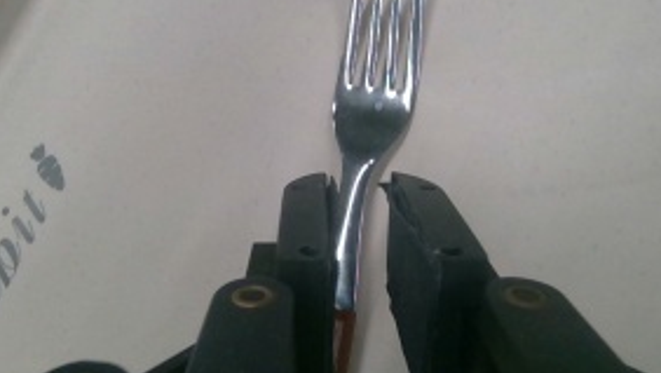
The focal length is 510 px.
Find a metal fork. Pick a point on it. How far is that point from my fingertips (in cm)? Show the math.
Where the fingertips would meet: pixel (348, 221), depth ~ 11.4 cm
Metal fork: pixel (376, 97), depth ~ 15.4 cm
Forward = object depth - fingertip depth = 15.4 - 11.4 = 4.0 cm
Right of the fingertips ~ 1.2 cm
Down from the fingertips ~ -3.5 cm
Total distance = sqrt(forward**2 + right**2 + down**2) = sqrt(4.0**2 + 1.2**2 + (-3.5)**2) = 5.4 cm
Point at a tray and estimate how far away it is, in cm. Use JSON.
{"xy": [605, 134], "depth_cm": 13.8}
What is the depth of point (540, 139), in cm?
14.2
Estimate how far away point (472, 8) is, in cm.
15.5
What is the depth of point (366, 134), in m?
0.152
